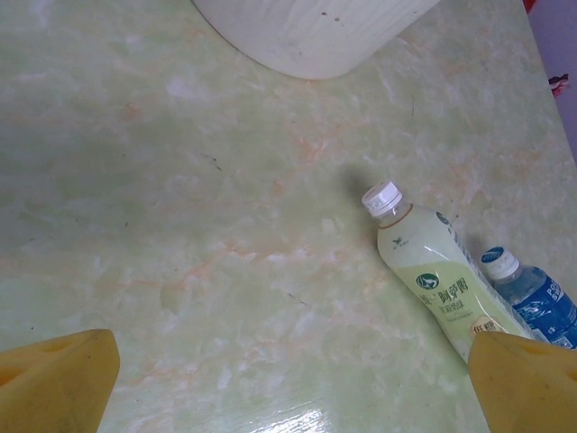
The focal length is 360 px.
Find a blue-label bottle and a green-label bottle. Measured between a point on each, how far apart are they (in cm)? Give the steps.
Blue-label bottle: pixel (531, 301), depth ≈ 34.4 cm
Green-label bottle: pixel (433, 271), depth ≈ 28.2 cm
Gap across the image ≈ 12.9 cm
Depth gap = 34.4 − 28.2 = 6.2 cm
Straight-line distance = √(gap across the image² + depth gap²) = √(12.9² + 6.2²) = 14.3 cm
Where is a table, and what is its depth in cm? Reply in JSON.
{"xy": [180, 225], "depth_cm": 24.7}
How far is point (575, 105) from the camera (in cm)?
62.0
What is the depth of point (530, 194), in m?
0.483
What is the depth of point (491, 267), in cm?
36.0
